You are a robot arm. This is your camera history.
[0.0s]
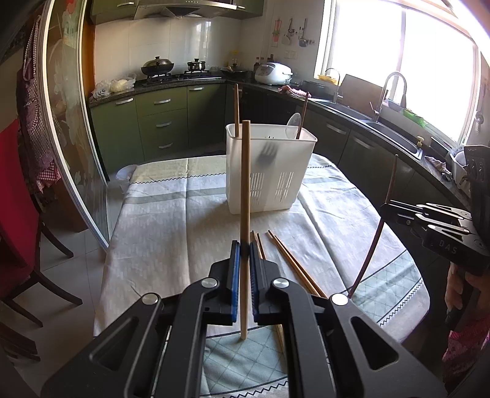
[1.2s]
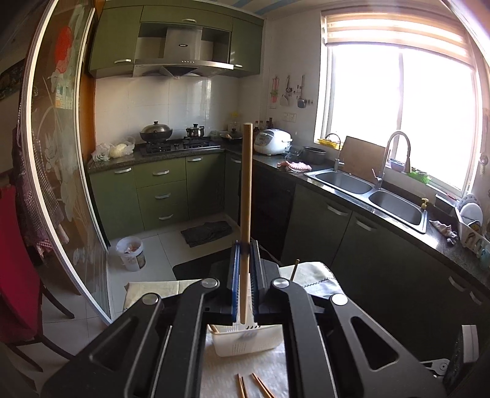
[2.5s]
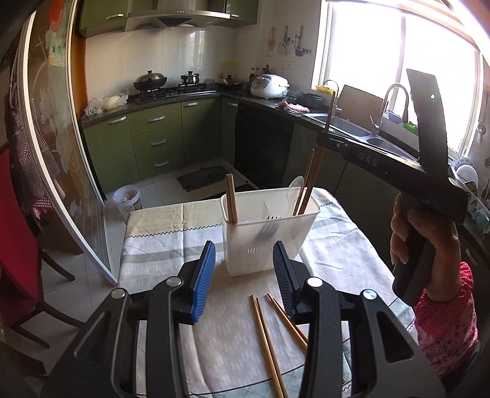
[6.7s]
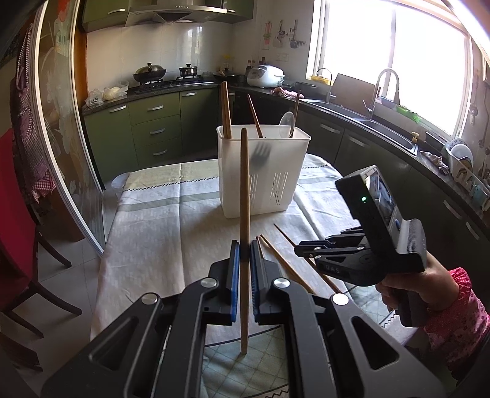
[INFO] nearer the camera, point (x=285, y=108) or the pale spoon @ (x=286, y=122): the pale spoon @ (x=286, y=122)
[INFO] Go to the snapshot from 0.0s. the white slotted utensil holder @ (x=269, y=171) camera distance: 0.30 m
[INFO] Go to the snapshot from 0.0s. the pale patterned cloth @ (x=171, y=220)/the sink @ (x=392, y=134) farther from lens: the sink
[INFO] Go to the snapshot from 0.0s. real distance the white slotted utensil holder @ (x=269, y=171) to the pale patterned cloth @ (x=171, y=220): 0.20 m
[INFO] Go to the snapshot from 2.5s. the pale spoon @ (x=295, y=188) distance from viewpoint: 0.30 m
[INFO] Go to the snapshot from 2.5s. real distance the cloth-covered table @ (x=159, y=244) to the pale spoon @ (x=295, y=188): 0.30 m
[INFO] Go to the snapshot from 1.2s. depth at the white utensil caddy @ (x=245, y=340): 0.24 m
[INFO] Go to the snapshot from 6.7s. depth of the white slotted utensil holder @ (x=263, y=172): 0.29 m
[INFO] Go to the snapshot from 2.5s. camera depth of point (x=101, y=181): 1.32 m
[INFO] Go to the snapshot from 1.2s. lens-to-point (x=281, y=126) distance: 1.79 m
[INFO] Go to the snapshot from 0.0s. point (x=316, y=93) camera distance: 1.28 m
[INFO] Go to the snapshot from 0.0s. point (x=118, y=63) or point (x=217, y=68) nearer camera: point (x=118, y=63)
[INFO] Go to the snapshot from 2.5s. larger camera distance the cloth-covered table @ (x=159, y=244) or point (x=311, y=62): point (x=311, y=62)
